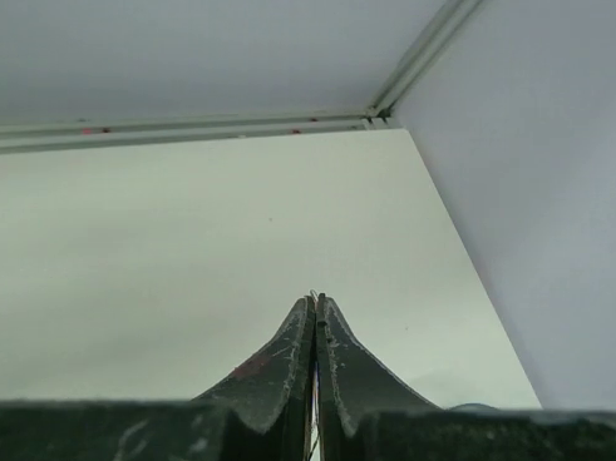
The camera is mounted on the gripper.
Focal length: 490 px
Measure the straight-line distance from pixel (38, 130) to pixel (208, 292). I need it in centimeters.
26.6 cm.

how far is it pixel (292, 244) to pixel (407, 1)
I need it in centimeters.
33.8 cm.

How far is pixel (38, 130) from where the picture was taken? I need it in centimeters.
55.8 cm.

From where the camera sits, does pixel (407, 1) lie nearer than pixel (103, 259)? Write 1 for yes and 0 for no.
0

pixel (291, 298) further than 30 cm from cam
Write 1 for yes and 0 for no.
1

pixel (489, 357) further from lens than pixel (208, 292)
Write 1 for yes and 0 for no.
1

What's the distance to pixel (292, 244) from the camera position? I need it in centimeters.
59.1 cm.

